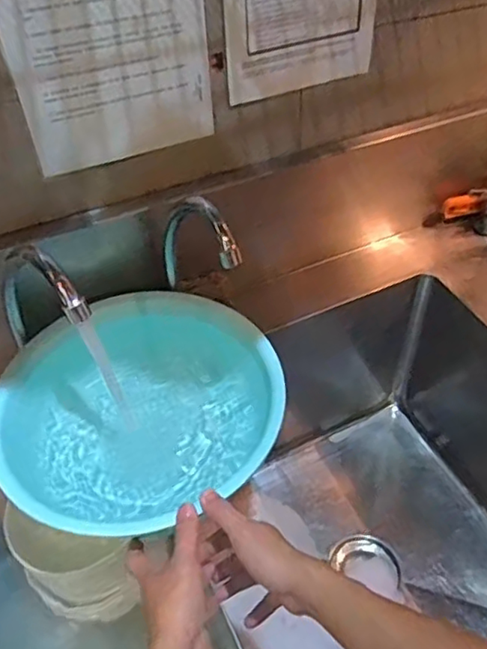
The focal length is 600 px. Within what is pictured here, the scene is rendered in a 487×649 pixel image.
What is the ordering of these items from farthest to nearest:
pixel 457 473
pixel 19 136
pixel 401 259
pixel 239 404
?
1. pixel 457 473
2. pixel 401 259
3. pixel 239 404
4. pixel 19 136

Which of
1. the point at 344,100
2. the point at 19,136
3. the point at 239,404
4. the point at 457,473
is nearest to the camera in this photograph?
the point at 19,136

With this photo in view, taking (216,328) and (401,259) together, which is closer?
(216,328)

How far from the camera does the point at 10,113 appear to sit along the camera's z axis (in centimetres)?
65.2

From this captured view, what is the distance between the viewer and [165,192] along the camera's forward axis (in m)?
0.80

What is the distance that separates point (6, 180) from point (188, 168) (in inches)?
8.73

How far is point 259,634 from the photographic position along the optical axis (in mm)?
927

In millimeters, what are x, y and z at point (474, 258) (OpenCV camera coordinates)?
(389, -111, 986)

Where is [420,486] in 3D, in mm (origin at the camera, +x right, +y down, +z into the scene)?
(330, 302, 1113)

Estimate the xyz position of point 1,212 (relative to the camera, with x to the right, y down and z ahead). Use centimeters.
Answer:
(-28.5, -13.2, 72.4)

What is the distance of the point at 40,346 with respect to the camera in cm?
75.8

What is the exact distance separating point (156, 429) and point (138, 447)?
2.9cm

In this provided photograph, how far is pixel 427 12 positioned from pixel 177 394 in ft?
2.02

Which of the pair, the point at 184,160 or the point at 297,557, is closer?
the point at 297,557

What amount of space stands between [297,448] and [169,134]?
0.67 meters

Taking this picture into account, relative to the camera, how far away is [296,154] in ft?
2.82

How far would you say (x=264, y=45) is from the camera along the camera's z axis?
2.350 feet

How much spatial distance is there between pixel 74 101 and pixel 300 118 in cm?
30.3

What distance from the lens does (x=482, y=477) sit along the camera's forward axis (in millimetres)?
1111

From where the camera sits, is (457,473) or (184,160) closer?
(184,160)

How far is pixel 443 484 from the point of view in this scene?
3.601 feet

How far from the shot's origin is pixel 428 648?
410 millimetres

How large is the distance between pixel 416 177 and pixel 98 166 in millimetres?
778
